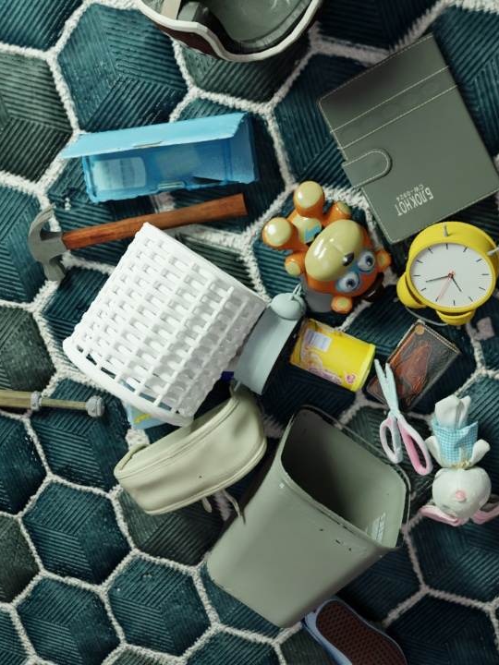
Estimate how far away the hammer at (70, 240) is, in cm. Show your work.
Opposite edges: (41, 265), (242, 194)
Real size across the line of sight ≈ 28.4 cm
Apparent size = √((242 − 41)² + (265 − 194)²) = 213 px
Focal length ≈ 850 px
Depth = focal length × real size ÷ apparent size = 850 × 28.4 ÷ 213 = 113.3 cm
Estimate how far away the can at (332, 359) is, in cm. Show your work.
Opposite edges: (296, 340), (370, 371)
Real size across the line of sight ≈ 10.7 cm
Apparent size = √((370 − 296)² + (371 − 340)²) = 80 px
Depth = focal length × real size ÷ apparent size = 850 × 10.7 ÷ 80 = 113.7 cm
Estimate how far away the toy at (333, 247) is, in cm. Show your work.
Opposite edges: (293, 194), (377, 293)
Real size across the line of sight ≈ 16.3 cm
Apparent size = √((377 − 293)² + (293 − 194)²) = 130 px
Depth = focal length × real size ÷ apparent size = 850 × 16.3 ÷ 130 = 106.6 cm
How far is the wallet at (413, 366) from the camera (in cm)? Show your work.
Opposite edges: (437, 332), (383, 402)
Real size across the line of sight ≈ 12.0 cm
Apparent size = √((437 − 383)² + (402 − 332)²) = 88 px
Depth = focal length × real size ÷ apparent size = 850 × 12.0 ÷ 88 = 115.9 cm
